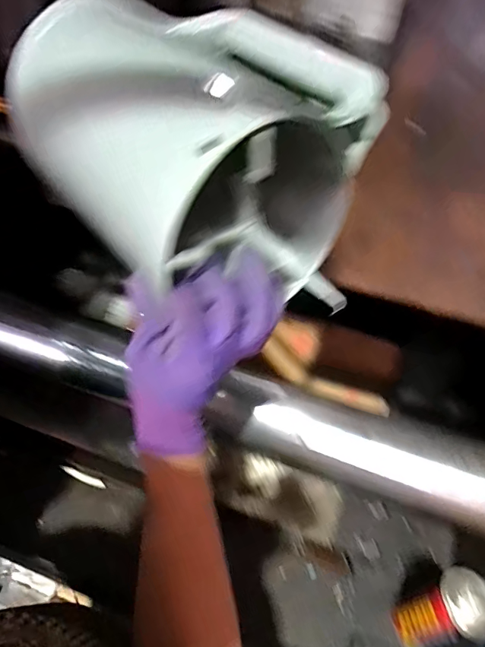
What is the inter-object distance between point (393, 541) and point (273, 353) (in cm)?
62.8

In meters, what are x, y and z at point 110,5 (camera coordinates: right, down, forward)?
(-0.102, -0.230, 0.373)

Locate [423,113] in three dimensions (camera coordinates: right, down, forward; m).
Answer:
(0.161, -0.179, 0.447)

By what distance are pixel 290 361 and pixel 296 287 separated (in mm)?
875

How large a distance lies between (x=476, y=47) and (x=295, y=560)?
673mm

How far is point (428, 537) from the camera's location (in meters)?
0.714

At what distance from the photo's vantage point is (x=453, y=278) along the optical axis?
55.6 centimetres

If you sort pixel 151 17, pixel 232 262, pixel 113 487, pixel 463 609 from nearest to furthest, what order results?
pixel 232 262 → pixel 151 17 → pixel 463 609 → pixel 113 487

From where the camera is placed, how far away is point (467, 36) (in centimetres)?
40.7

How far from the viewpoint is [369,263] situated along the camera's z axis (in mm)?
585

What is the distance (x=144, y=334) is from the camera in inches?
12.08

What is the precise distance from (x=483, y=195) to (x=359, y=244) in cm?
13.4

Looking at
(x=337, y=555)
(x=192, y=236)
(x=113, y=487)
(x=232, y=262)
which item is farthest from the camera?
(x=113, y=487)

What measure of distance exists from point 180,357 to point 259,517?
509mm

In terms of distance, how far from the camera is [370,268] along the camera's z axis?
58.9cm

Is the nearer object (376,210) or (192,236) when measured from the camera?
(192,236)

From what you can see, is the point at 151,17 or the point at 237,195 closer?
the point at 237,195

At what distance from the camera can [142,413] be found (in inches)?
12.53

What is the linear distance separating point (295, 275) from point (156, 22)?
22.9cm

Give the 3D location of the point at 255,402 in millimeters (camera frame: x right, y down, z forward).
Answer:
(16, 118, 597)

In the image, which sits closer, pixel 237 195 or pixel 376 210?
pixel 237 195

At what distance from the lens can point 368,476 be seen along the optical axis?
56.2 centimetres

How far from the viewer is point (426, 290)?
1.907 feet
